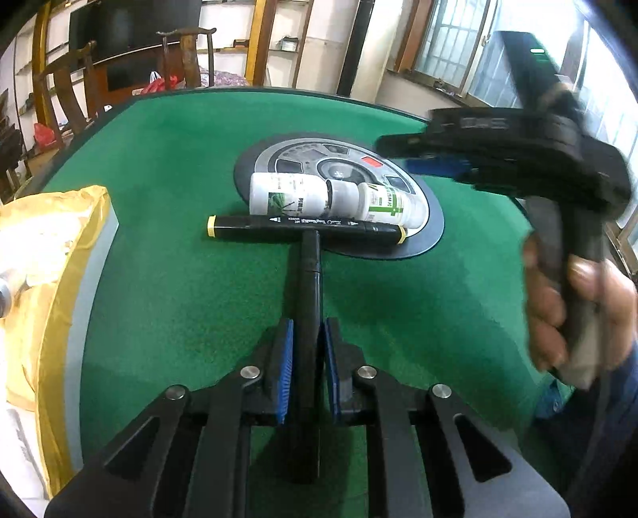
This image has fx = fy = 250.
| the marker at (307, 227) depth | 157 mm |
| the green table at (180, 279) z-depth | 129 mm |
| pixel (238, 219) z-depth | 152 mm |
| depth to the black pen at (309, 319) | 116 mm |
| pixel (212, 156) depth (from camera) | 221 mm |
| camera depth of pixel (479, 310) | 154 mm |
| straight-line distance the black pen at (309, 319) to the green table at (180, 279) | 78 mm |
